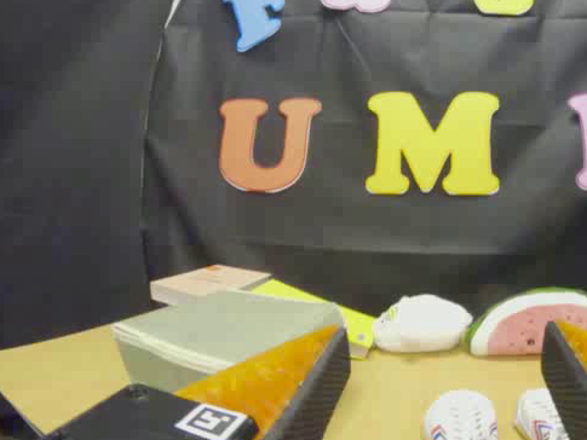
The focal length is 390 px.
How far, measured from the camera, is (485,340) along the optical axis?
1.914ft

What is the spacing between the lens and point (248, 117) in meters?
1.097

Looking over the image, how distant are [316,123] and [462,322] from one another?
684 millimetres

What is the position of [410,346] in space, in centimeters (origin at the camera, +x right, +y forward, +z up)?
(18.2, 62.2, -25.4)

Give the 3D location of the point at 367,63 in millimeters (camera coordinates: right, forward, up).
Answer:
(175, 957, 478)

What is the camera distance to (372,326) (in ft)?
2.233

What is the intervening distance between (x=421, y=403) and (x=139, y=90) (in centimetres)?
121.1

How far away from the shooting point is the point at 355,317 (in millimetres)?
709

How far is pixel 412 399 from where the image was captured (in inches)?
18.06

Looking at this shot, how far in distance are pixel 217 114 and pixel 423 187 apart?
665 millimetres

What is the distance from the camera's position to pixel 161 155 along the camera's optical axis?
3.838ft

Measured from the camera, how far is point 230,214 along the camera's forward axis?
1.126 m

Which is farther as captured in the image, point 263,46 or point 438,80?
point 263,46

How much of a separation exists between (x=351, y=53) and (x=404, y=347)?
0.849 meters

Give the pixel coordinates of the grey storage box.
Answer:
(224, 333)

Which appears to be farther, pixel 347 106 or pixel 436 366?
pixel 347 106

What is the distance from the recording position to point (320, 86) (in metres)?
1.017
